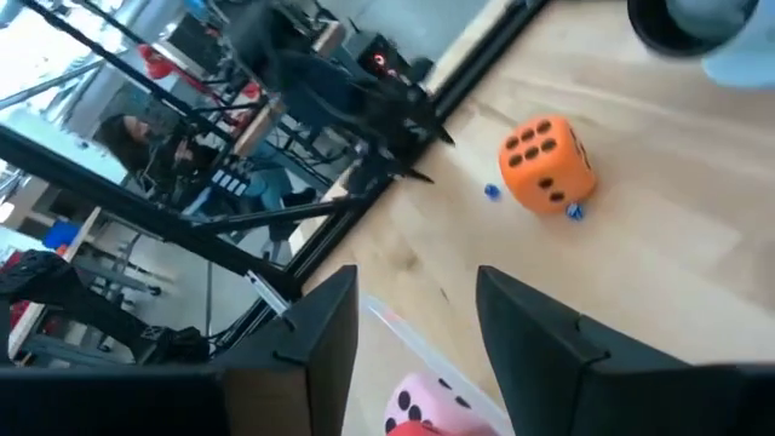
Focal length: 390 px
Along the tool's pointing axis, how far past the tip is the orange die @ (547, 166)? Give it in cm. 30.6
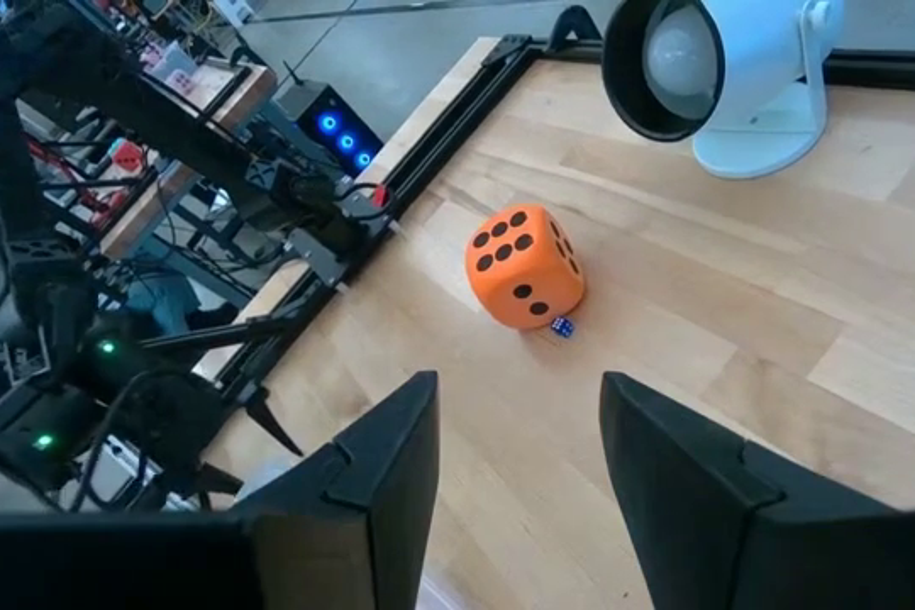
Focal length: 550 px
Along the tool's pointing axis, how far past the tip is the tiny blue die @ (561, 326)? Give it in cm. 34.5
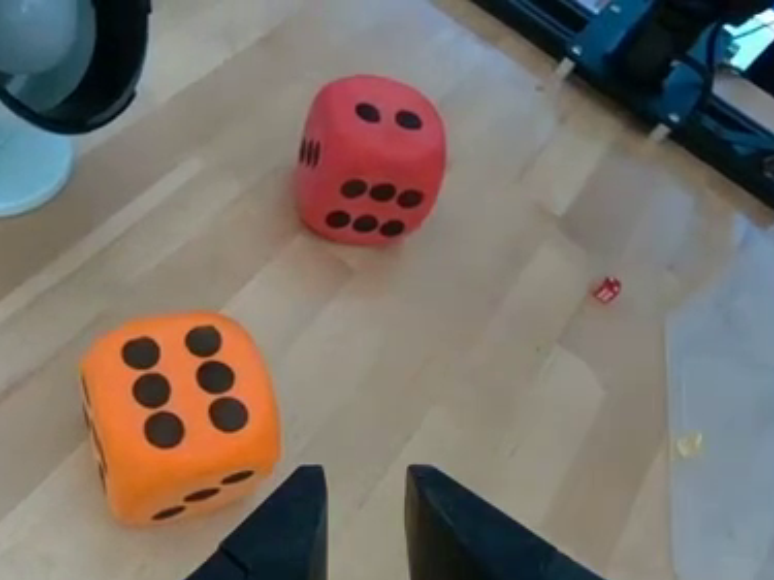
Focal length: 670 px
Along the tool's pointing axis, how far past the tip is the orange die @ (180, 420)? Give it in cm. 18.7
